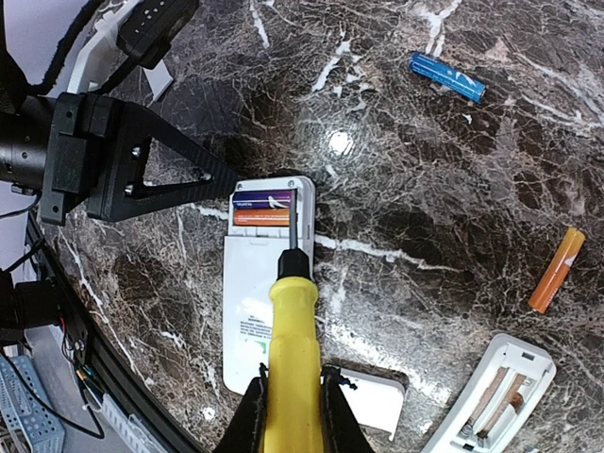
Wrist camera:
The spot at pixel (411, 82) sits 15.6 cm from the camera.
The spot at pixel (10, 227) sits 43.4 cm from the camera.
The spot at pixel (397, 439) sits 15.9 cm from the camera.
